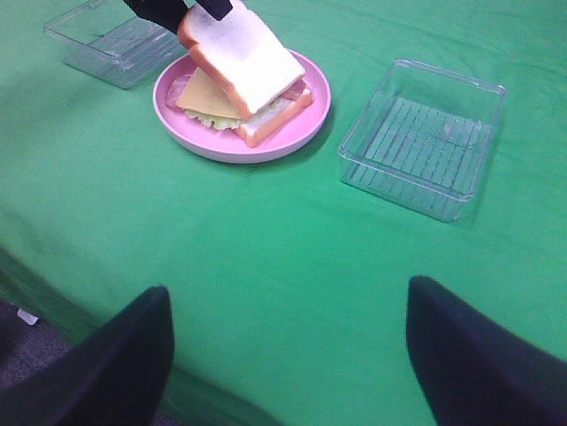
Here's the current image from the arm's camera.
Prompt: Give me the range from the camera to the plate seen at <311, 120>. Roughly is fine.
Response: about 0.51 m

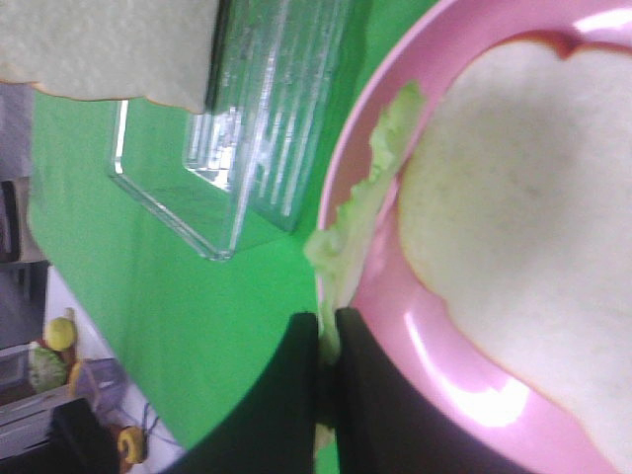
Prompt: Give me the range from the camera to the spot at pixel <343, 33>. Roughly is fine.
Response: about 0.23 m

